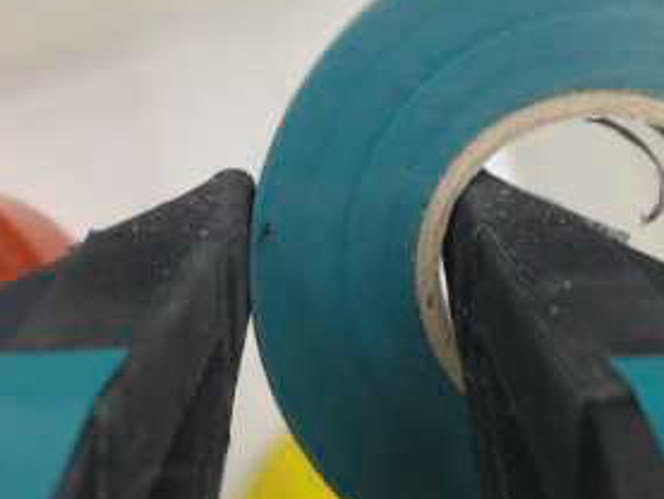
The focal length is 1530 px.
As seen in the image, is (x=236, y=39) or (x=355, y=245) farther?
(x=236, y=39)

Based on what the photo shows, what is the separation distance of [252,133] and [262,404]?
4.7 cm

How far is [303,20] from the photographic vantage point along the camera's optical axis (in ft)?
0.870

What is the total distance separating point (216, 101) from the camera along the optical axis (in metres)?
0.270

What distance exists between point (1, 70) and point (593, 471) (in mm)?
208

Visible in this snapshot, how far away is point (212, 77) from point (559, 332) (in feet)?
0.575

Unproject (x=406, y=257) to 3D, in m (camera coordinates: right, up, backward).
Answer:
(0.007, -0.001, -0.143)

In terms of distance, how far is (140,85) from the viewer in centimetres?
27.5

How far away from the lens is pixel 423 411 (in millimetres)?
145

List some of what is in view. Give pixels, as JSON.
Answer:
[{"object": "teal tape roll", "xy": [610, 190]}]

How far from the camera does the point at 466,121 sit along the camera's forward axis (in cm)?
14.1

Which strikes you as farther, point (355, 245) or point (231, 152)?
point (231, 152)

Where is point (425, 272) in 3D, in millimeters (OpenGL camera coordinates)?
(9, -2, -143)

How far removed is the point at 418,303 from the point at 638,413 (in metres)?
0.056

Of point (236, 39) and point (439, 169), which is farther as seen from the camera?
point (236, 39)

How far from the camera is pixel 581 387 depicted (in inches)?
3.62

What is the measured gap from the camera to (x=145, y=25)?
27.0cm

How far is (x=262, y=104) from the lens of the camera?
267mm
